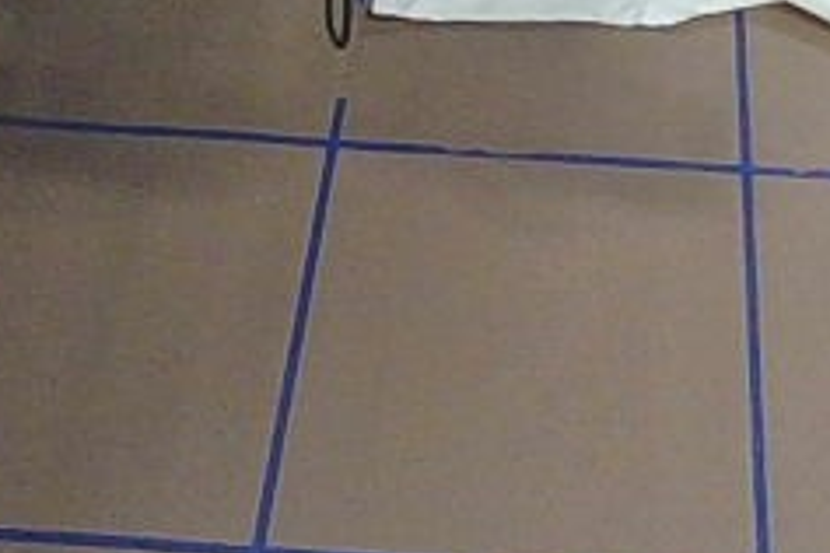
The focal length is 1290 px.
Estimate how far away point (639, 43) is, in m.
1.329
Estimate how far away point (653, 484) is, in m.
1.057
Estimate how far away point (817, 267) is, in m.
1.180
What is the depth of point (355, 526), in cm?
103.4
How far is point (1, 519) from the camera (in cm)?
103.6
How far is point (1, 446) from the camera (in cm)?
107.4
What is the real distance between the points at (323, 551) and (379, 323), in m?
0.208
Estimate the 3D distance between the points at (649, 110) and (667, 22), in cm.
11.7
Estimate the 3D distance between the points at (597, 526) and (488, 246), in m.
0.279
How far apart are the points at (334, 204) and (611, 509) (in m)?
0.387
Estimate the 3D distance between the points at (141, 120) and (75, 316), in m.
0.219
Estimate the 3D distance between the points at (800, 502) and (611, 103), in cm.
43.8
